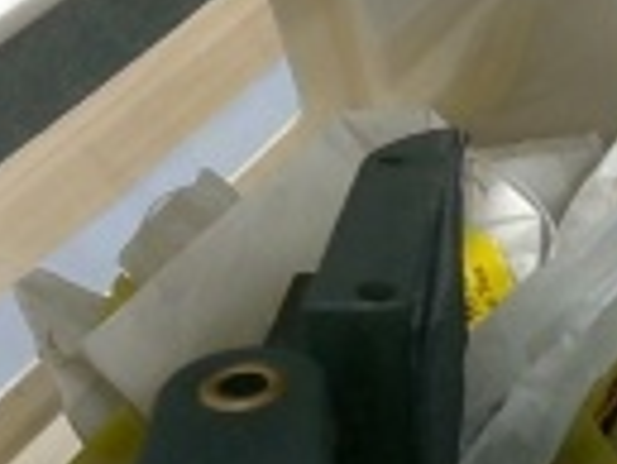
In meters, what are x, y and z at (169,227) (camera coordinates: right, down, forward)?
(-0.019, -0.001, 0.157)

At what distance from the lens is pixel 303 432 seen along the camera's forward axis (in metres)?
0.065

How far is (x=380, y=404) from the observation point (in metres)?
0.073

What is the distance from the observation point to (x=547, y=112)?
17.5cm

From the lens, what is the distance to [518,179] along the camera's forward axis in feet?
0.504

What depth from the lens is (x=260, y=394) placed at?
0.070m

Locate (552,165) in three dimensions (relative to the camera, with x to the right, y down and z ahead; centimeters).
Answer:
(3.8, -1.0, 15.8)

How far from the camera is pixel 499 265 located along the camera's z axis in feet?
0.478

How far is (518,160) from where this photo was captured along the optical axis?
15.8 centimetres

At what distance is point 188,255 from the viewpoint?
0.150 meters

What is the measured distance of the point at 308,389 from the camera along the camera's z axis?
0.069 meters
